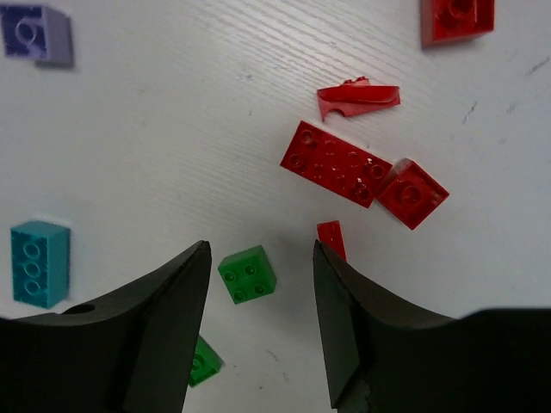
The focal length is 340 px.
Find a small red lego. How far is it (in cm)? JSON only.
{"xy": [410, 194], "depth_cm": 20.9}
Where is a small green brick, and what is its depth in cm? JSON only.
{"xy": [247, 274], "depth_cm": 23.6}
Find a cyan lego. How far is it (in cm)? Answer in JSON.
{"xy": [39, 241], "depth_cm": 25.0}
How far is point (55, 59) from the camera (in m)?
0.215
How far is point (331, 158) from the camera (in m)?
0.210
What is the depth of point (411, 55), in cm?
20.6
